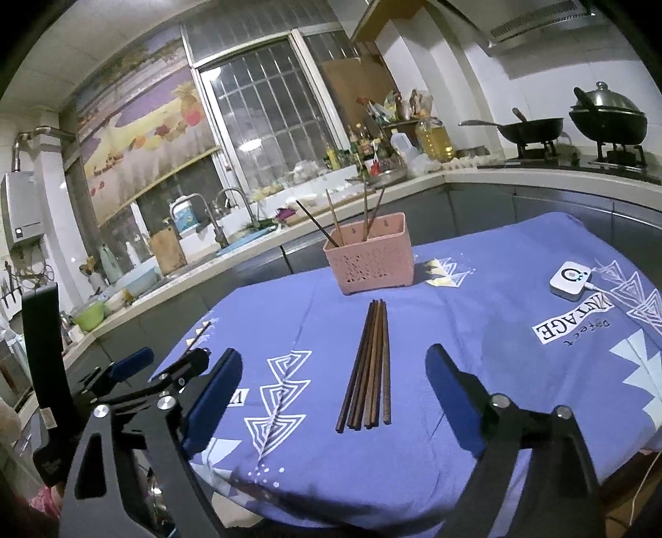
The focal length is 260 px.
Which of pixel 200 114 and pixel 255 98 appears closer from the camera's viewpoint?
pixel 200 114

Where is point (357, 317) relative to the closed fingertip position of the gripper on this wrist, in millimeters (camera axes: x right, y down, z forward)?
(42, 24, 318)

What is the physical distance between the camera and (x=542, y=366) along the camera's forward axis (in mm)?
208

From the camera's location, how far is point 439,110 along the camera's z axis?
1091 millimetres

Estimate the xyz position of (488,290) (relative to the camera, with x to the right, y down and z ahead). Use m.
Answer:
(0.258, 0.013, 0.366)

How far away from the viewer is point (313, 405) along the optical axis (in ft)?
1.005

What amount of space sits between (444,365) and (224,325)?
0.610m

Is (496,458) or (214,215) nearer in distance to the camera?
(496,458)

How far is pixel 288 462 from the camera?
0.235 metres

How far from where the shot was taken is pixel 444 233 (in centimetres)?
104.9

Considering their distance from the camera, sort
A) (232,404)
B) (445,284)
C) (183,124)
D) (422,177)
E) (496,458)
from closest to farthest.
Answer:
1. (496,458)
2. (232,404)
3. (445,284)
4. (422,177)
5. (183,124)

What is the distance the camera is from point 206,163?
4.277 feet

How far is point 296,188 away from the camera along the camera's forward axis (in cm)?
137.3

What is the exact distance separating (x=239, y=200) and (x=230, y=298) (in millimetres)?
853

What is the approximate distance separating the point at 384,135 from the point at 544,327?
4.273 feet

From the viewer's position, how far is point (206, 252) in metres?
1.353

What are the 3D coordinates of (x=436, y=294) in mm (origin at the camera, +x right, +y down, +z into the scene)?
(181, 19, 418)

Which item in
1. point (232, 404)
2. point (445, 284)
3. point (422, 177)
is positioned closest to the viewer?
point (232, 404)

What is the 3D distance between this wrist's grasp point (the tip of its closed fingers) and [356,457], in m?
0.173

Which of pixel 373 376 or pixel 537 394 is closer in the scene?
pixel 537 394

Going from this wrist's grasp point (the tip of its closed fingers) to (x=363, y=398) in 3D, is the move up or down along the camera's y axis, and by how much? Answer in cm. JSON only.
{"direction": "down", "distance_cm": 10.5}

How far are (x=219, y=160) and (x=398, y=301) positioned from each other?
1410 mm

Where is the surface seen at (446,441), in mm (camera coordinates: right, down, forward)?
(112, 156, 195)

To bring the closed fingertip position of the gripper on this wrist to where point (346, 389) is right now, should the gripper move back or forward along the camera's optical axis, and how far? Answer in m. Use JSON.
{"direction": "forward", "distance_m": 0.183}

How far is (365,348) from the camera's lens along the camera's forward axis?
36.3cm

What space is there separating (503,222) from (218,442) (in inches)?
39.38

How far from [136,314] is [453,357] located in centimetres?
120.1
